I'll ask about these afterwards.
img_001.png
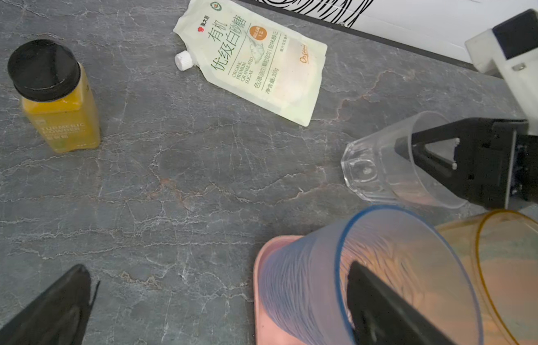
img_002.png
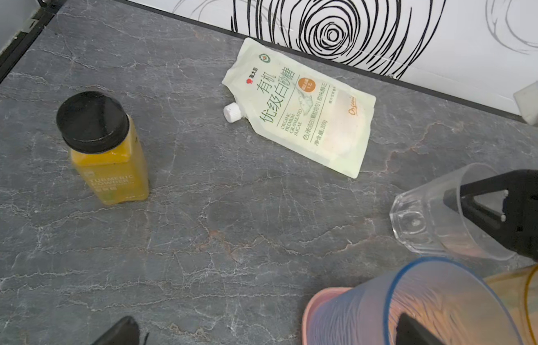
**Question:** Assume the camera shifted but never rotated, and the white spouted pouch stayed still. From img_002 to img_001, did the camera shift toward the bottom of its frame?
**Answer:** yes

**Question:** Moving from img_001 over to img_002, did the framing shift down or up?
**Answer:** up

